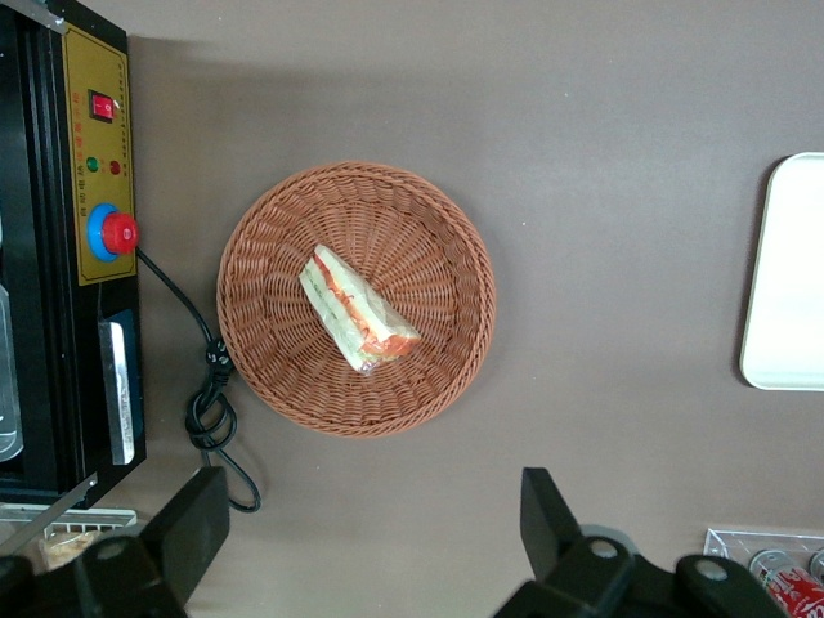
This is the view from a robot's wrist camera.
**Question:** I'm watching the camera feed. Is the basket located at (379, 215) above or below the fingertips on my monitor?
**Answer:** above

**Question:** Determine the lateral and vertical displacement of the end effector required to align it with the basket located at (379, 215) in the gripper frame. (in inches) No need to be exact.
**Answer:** 1 to the left / 4 up

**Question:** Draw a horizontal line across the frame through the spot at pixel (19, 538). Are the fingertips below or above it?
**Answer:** above

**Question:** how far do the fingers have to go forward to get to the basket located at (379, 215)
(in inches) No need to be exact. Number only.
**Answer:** 16

